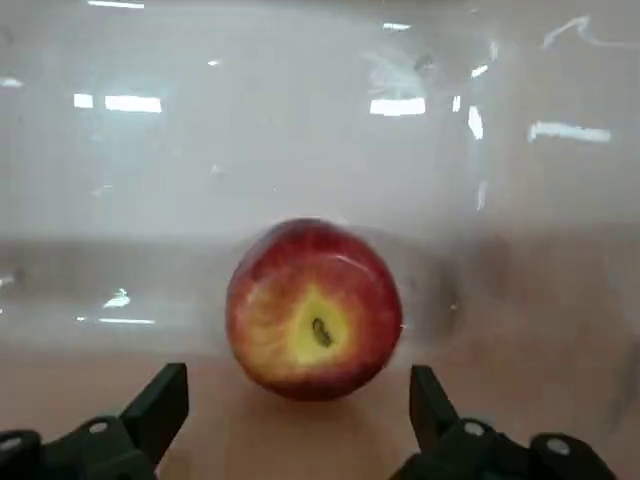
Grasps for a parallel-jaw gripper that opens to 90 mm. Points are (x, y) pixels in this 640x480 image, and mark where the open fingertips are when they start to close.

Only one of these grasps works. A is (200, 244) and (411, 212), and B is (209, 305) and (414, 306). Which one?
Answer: B

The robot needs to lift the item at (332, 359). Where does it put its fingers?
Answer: [[209, 311], [415, 293]]

